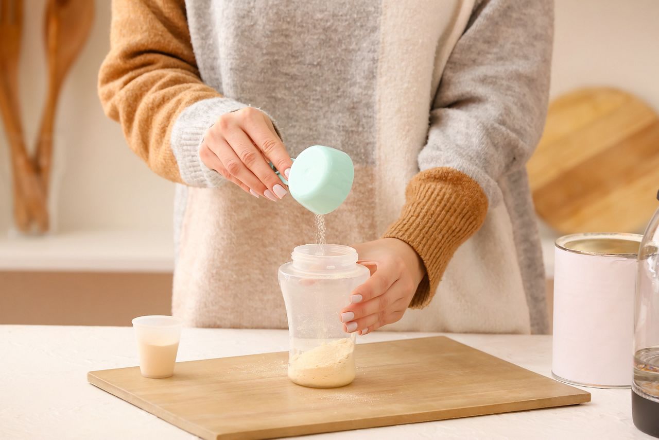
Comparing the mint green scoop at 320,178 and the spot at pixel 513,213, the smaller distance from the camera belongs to the mint green scoop at 320,178.
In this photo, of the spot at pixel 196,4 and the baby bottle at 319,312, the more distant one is the spot at pixel 196,4.
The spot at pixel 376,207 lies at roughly 55.5 inches from the camera.
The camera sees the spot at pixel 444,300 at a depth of 55.6 inches.
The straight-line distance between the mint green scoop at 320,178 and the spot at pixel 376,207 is 12.4 inches.
